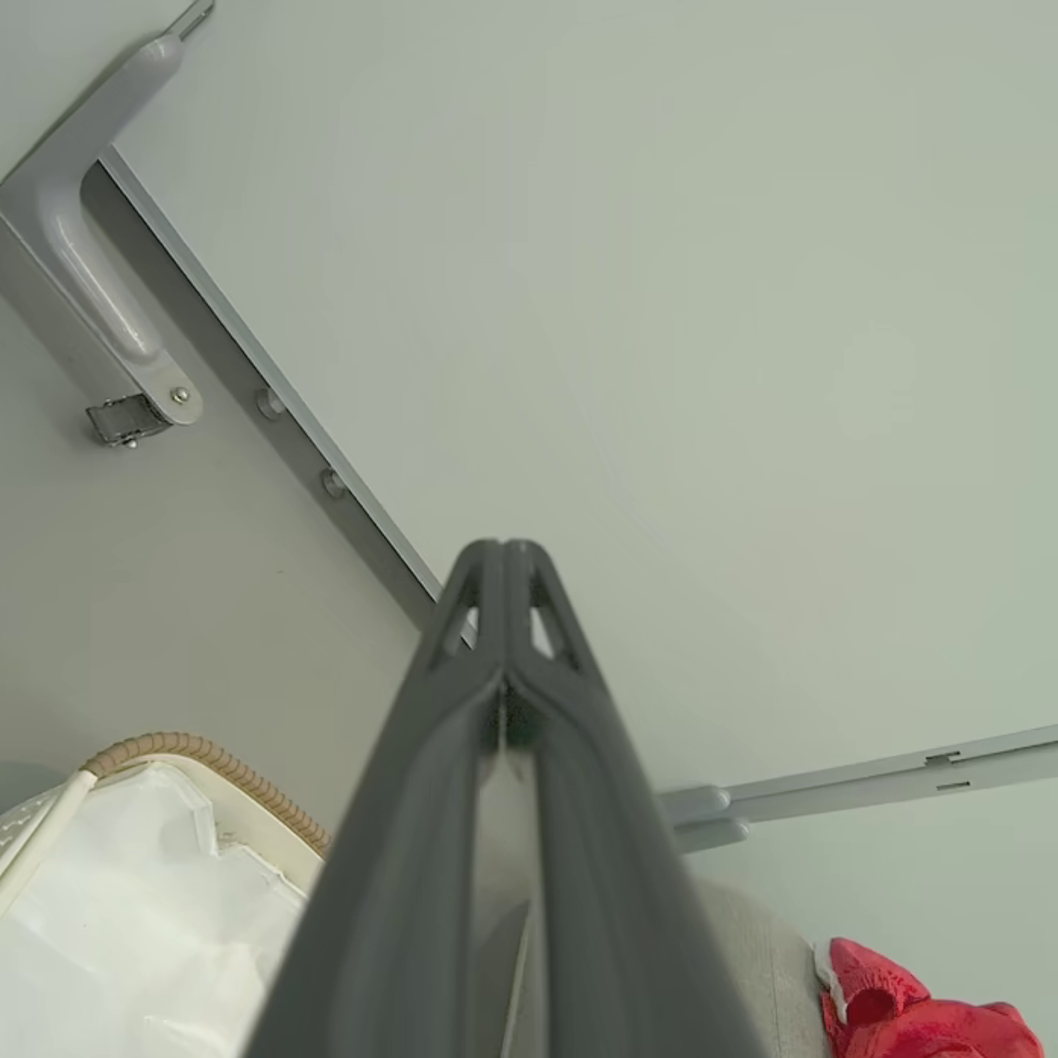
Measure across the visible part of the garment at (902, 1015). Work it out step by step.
Real span ≈ 15.3 cm
Edge pixels: (823, 1015), (1019, 1015)
Span in pixels = 1019 − 823 = 196 px
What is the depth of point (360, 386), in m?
0.700
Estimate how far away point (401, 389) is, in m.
0.693
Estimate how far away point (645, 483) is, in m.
0.698
